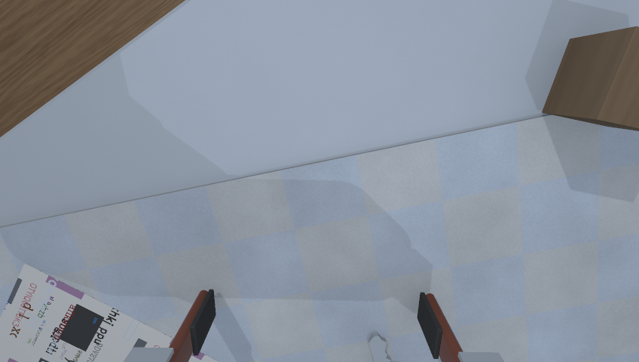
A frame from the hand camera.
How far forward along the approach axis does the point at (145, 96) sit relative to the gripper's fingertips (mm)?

roughly 8 mm

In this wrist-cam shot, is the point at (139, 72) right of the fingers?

nope

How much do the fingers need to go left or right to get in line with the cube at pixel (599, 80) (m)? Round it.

0.10 m to the right

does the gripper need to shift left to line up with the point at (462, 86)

nope

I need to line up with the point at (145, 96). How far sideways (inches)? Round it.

3 in to the left

